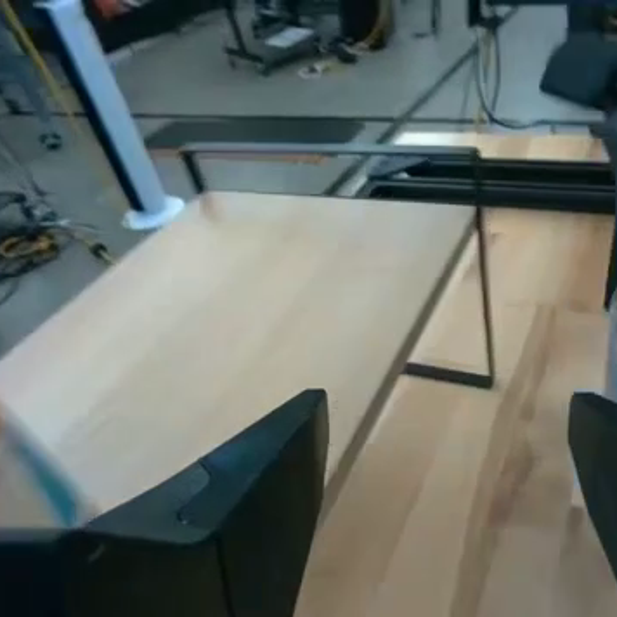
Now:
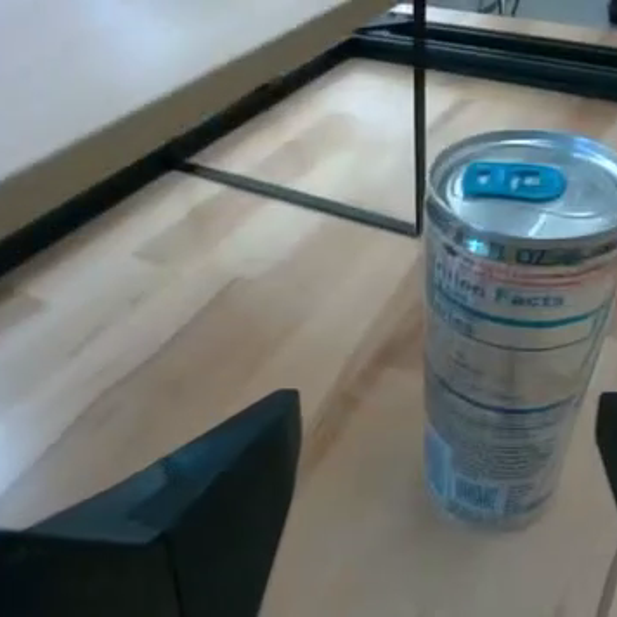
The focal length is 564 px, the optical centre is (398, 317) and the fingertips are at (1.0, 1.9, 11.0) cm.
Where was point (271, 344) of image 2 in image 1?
[400, 514]
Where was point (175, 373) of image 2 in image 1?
[329, 554]
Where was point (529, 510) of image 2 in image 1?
out of view
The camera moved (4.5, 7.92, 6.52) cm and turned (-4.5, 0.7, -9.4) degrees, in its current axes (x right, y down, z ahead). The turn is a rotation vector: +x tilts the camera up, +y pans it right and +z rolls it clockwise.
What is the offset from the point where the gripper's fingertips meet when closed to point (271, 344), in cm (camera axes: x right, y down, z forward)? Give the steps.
Match in image 1: (400, 514)
Lens distortion: small
Without the rotation = (400, 514) rotated by (4.5, -0.7, 9.4) degrees = (365, 463)
Shift in y = 463 - 344 = 119 px
Pixels from centre = 463 - 317 = 146 px
Depth = (focal length * move down - pixels from centre * move ahead) / shift = (564 * 7.92 - 146 * 6.52) / 119 = (4466.88 - 951.92) / 119 = 3514.96 / 119 = 29.5 cm
Right of the camera = (x - centre x) * depth / focal length = (271 - 398) * 29.5 / 564 = -6.6 cm
Down from the camera = (y - centre y) * depth / focal length = (344 - 317) * 29.5 / 564 = 1.4 cm
Offset = (right, down, depth) - fingertips = (-6.6, 1.4, 29.5) - (1.0, 1.9, 11.0) = (-7.6, -0.5, 18.5) cm
Between the fingers? no
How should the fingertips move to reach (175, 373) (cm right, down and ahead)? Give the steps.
Match in image 1: (329, 554)
Lens distortion: small
Without the rotation = (329, 554) rotated by (4.5, -0.7, 9.4) degrees = (291, 490)
Shift in y = 490 - 373 = 117 px
Pixels from centre = 490 - 317 = 173 px
Depth = (focal length * move down - pixels from centre * move ahead) / shift = (564 * 7.92 - 173 * 6.52) / 117 = (4466.88 - 1127.96) / 117 = 3338.92 / 117 = 28.5 cm
Right of the camera = (x - centre x) * depth / focal length = (175 - 398) * 28.5 / 564 = -11.3 cm
Down from the camera = (y - centre y) * depth / focal length = (373 - 317) * 28.5 / 564 = 2.8 cm
Offset = (right, down, depth) - fingertips = (-11.3, 2.8, 28.5) - (1.0, 1.9, 11.0) = (-12.3, 0.9, 17.5) cm
Between the fingers? no
